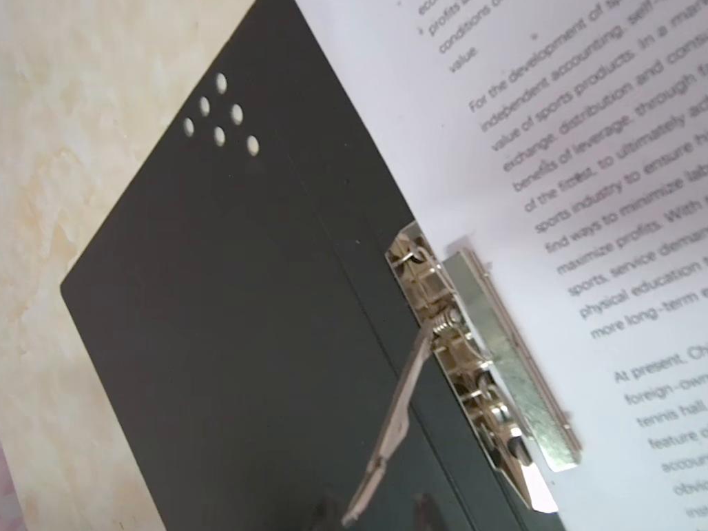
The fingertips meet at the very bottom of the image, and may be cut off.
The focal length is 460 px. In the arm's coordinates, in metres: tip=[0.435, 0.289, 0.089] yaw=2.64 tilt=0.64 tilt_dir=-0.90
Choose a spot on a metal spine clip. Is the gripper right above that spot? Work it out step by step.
Metal spine clip: at (490, 365)
Going straight down, the gripper lands at: (493, 374)
Gap right in the image ≈ -0.001 m
Gap up in the image ≈ 0.003 m
Image right, in the arm's axes = (cos(yaw), sin(yaw)) = (cos(2.64), sin(2.64)) = (-0.877, 0.481)
Image up, in the arm's axes = (-sin(yaw), cos(yaw)) = (-0.481, -0.877)
Move = gap right * image right + gap up * image up = -0.001 * (-0.877, 0.481) + 0.003 * (-0.481, -0.877) = (-0.001, -0.003) m
New position = tip + move = (0.435, 0.289) + (-0.001, -0.003) = (0.434, 0.286) m
Length of the move = sqrt((-0.001)^2 + (-0.003)^2) = 0.003 m
Lined up (within 0.02 m)? 0.003 < 0.02, so yes
